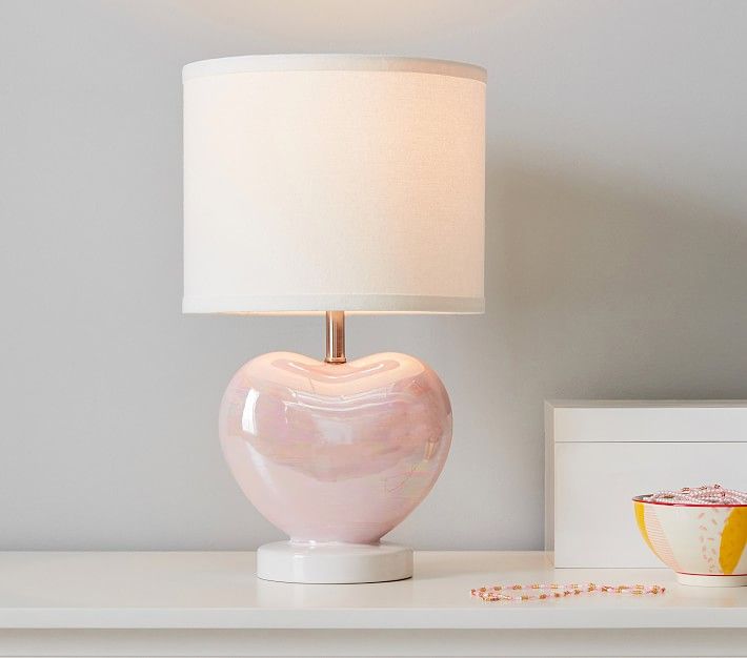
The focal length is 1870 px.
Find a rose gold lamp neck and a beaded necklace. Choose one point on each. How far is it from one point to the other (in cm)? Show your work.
Rose gold lamp neck: at (336, 337), depth ≈ 158.3 cm
Beaded necklace: at (560, 591), depth ≈ 148.8 cm
Offset in the image plane ≈ 27.0 cm
Depth offset = 158.3 - 148.8 = 9.5 cm
Distance = √(offset in the image plane² + depth offset²) = √(27.0² + 9.5²) = 28.6 cm
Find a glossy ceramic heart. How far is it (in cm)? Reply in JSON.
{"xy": [336, 440], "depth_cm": 151.5}
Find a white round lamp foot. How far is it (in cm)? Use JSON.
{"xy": [334, 562], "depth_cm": 152.4}
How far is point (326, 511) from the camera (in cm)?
153.1
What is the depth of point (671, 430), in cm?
157.8
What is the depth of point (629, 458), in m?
1.58
